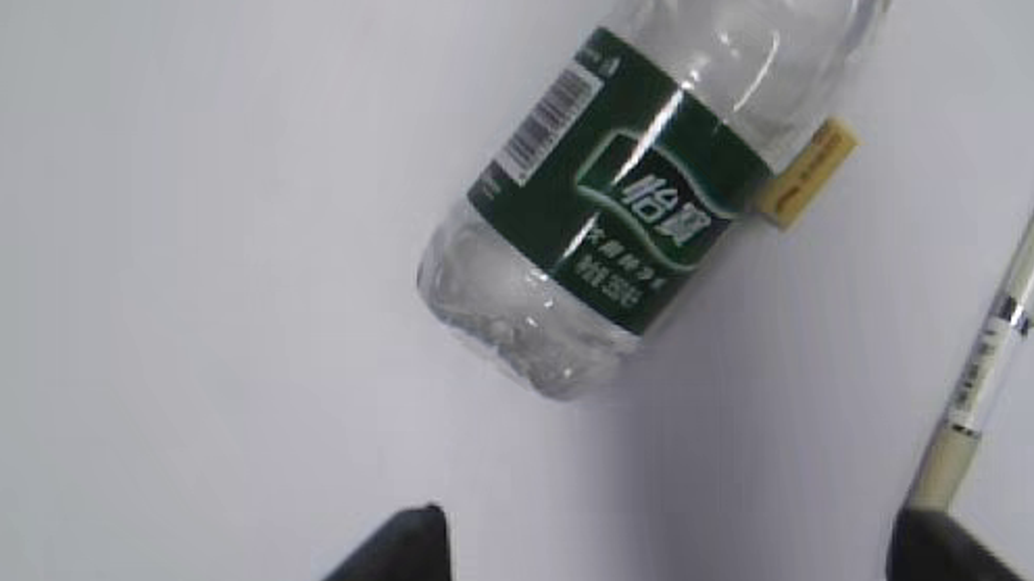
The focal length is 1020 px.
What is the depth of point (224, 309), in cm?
29.4
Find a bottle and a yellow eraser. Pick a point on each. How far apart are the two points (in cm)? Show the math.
Bottle: at (707, 80), depth: about 23.6 cm
Yellow eraser: at (791, 190), depth: about 28.6 cm
Offset in the image plane: about 3.3 cm
Depth offset = 28.6 - 23.6 = 5.0 cm
Straight-line distance = sqrt(offset in the image plane^2 + depth offset^2) = sqrt(3.3^2 + 5.0^2) = 6.0 cm
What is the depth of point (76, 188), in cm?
28.6
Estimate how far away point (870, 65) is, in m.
0.291
